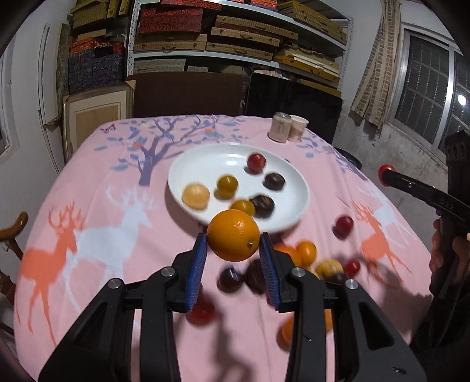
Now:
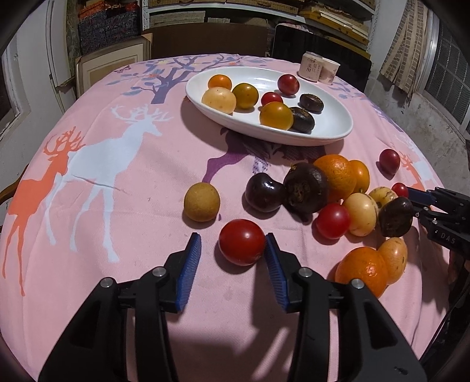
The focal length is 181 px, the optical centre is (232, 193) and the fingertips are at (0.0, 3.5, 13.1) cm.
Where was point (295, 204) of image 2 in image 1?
[254, 286]
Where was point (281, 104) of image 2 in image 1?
[245, 202]
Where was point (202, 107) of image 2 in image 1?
[182, 206]
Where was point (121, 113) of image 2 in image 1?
[114, 196]
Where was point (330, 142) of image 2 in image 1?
[286, 228]
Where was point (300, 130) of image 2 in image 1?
[262, 216]
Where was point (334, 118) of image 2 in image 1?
[294, 196]
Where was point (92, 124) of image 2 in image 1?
[91, 204]
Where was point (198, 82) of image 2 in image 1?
[178, 172]
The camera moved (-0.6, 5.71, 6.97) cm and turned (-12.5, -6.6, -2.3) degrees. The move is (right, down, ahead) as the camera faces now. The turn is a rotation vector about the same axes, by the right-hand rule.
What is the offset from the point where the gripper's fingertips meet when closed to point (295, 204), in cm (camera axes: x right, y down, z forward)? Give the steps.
Match in image 1: (254, 286)
Lens distortion: too large to triangulate
Estimated depth ~ 14.0 cm
Right of the camera ~ 5.1 cm
Down from the camera ~ 0.9 cm
From the fingertips = (right, down, depth) - fingertips = (5.1, 0.9, 14.0) - (0.0, 3.5, 13.1) = (5.1, -2.6, 0.9) cm
Between the fingers? no
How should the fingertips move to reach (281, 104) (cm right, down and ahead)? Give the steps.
Match in image 1: (245, 202)
Lens distortion: too large to triangulate
Estimated depth ~ 17.9 cm
Right of the camera ~ 5.4 cm
Down from the camera ~ -9.9 cm
From the fingertips = (right, down, depth) - fingertips = (5.4, -9.9, 17.9) - (0.0, 3.5, 13.1) = (5.4, -13.4, 4.8) cm
Between the fingers? no
